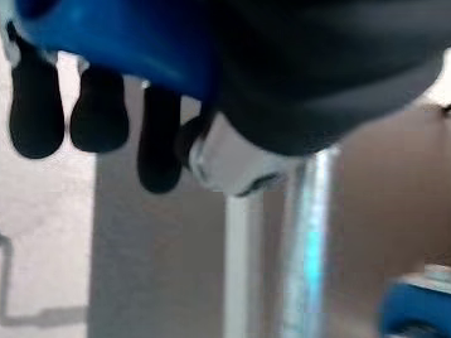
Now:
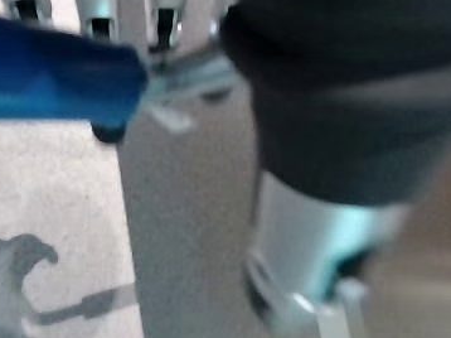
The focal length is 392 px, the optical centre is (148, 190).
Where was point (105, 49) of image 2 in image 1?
moved
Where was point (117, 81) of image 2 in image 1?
moved
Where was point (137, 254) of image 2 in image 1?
[95, 283]
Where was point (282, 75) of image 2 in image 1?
on the gripper
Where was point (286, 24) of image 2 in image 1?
on the gripper
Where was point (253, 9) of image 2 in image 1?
on the gripper
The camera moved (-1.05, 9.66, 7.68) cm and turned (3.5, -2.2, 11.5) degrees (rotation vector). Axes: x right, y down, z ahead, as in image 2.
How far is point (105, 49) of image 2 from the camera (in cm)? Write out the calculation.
In image 1: it moved, so can't triangulate
Depth by eye ≈ 14.7 cm
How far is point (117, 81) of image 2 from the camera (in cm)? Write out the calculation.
In image 1: it moved, so can't triangulate
Depth by eye ≈ 14.8 cm
